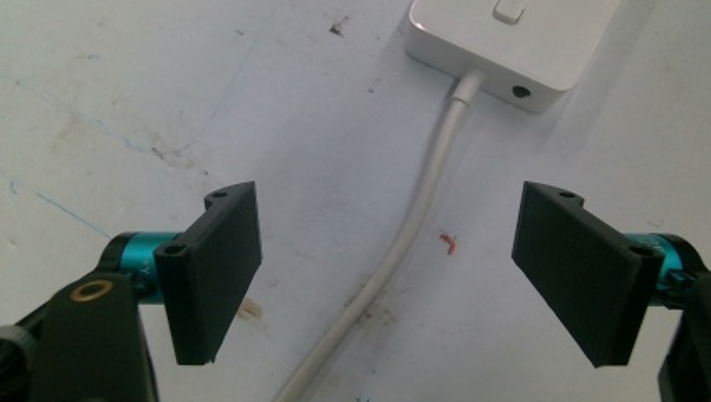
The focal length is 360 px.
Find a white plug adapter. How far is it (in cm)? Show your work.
Position in the image: (527, 41)
Edge pixels: (413, 56), (591, 56)
Span in the image = 591 − 413 = 178 px
True span ≈ 8.4 cm
Distance = focal length × true span ÷ span in the image = 360 × 8.4 ÷ 178 = 17.0 cm
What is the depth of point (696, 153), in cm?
18.2
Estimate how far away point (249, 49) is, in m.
0.215
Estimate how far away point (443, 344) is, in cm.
18.3
